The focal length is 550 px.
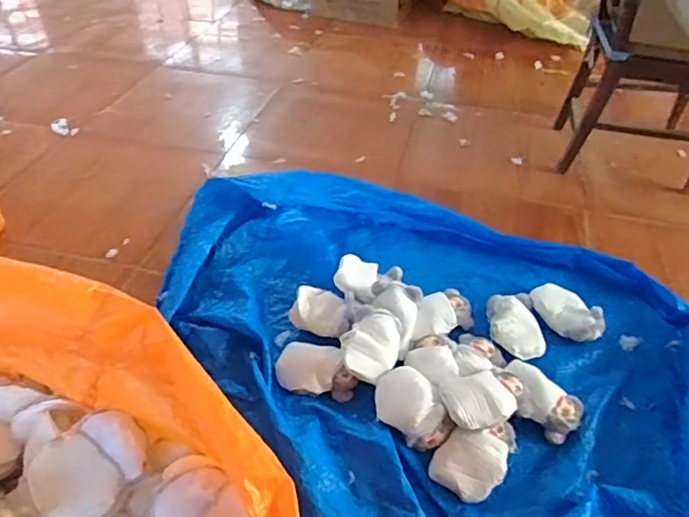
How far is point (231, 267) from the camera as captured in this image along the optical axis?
1430mm

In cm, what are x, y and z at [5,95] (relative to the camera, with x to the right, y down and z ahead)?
(-130.5, -62.7, 210.9)

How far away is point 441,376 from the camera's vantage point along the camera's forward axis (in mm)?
1122

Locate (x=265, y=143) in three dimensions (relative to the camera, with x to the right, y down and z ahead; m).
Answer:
(-0.290, -0.419, 1.997)

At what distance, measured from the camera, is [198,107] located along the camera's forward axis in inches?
83.16

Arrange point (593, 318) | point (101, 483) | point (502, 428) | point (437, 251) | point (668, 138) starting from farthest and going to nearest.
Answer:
point (668, 138) → point (437, 251) → point (593, 318) → point (502, 428) → point (101, 483)

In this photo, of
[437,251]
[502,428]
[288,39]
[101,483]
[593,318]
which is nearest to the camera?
[101,483]

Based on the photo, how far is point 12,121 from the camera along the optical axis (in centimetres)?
195.7

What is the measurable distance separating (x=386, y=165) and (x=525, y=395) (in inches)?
39.02

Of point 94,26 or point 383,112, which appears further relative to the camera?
point 94,26

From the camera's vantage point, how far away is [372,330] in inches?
47.43

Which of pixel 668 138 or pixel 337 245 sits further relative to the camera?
pixel 668 138

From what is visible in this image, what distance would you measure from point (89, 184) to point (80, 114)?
434 mm

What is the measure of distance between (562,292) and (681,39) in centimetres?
73.4

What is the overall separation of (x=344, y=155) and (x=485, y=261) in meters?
0.671

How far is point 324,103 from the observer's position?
1956mm

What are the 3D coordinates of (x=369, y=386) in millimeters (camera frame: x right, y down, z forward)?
(53, 273, 1168)

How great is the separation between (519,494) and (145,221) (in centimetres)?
122.6

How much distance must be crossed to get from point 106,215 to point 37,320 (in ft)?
2.997

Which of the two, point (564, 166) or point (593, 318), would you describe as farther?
point (564, 166)

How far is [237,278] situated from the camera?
1.397 meters

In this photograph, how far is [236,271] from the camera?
1418 millimetres

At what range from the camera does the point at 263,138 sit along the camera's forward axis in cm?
200.7
